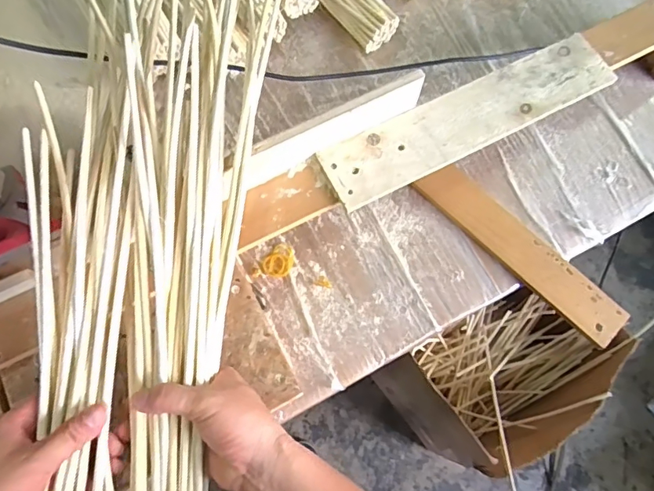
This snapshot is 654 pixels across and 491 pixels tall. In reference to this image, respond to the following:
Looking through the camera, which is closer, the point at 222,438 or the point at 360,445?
the point at 222,438

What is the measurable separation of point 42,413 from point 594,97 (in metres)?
0.785

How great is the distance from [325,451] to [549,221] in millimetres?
876

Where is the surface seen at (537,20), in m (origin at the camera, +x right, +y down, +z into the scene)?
(0.328, -0.350, 0.750)

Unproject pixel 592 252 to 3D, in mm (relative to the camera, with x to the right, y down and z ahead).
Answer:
(739, 21, 1343)

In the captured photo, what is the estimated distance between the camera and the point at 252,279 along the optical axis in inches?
24.88

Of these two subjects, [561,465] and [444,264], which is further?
[561,465]

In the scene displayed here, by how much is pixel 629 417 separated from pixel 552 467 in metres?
0.265

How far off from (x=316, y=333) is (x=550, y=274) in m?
0.310

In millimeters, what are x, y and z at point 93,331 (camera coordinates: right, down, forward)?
(-195, 72, 404)

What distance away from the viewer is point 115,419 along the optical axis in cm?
39.8

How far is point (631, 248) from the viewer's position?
139.1cm

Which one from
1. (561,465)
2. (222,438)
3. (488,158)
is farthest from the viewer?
(561,465)

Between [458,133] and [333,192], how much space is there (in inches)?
6.19

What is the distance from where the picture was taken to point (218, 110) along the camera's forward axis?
45.7cm

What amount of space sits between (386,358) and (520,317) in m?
0.534

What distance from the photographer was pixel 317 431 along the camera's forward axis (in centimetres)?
126.3

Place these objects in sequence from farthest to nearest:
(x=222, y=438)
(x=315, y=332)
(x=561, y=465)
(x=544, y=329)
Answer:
(x=561, y=465), (x=544, y=329), (x=315, y=332), (x=222, y=438)

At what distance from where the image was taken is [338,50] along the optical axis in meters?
0.741

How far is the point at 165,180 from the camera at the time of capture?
0.438m

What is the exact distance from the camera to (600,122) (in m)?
0.699

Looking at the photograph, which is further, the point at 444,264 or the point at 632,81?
the point at 632,81

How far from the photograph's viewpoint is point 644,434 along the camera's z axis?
1.306 m
